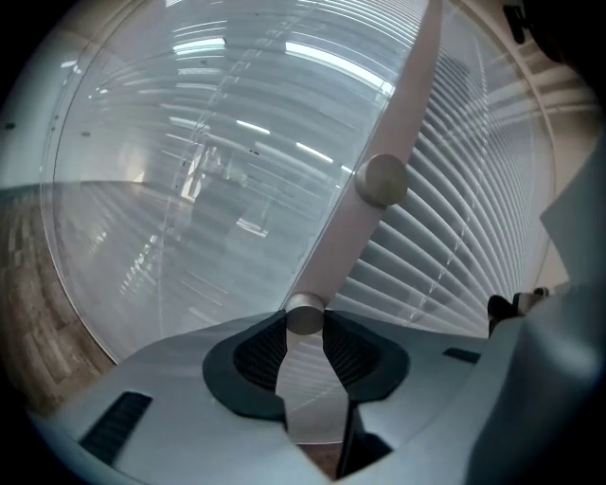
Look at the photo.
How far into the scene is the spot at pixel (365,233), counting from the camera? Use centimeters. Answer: 10.6
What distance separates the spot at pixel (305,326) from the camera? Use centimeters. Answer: 9.7
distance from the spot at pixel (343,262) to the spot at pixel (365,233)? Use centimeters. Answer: 2.9
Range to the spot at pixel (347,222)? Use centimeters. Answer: 10.4
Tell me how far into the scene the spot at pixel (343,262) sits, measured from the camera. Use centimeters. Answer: 10.8
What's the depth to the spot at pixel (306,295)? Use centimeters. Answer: 10.7
